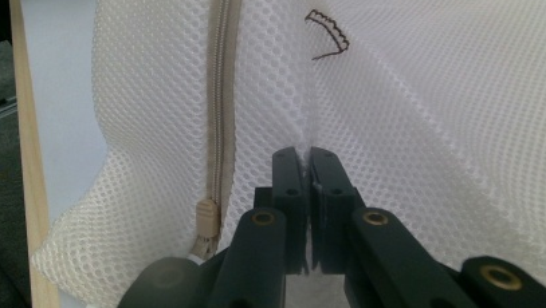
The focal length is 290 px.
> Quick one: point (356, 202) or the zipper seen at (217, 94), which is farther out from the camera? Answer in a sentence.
Looking at the zipper seen at (217, 94) and point (356, 202), the one further back is the zipper seen at (217, 94).
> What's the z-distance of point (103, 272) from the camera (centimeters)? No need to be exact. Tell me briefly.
Point (103, 272) is at a depth of 11 centimeters.
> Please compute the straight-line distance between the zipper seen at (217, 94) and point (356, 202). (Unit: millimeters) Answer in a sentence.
The distance from the zipper seen at (217, 94) to point (356, 202) is 63 millimeters.
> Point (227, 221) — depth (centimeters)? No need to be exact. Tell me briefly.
In camera coordinates, point (227, 221) has a depth of 11 centimeters.
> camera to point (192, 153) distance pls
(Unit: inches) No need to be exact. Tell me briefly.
Point (192, 153) appears at a camera distance of 5 inches.
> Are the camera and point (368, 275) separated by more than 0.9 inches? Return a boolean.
true
